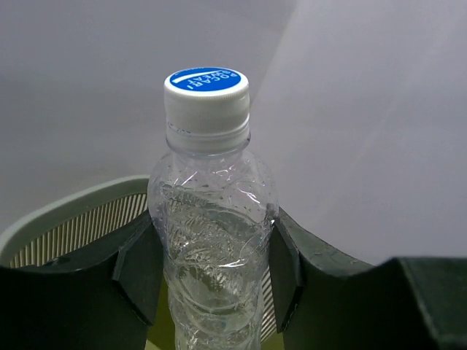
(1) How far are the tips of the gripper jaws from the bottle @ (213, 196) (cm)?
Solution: Around 4 cm to the bottle @ (213, 196).
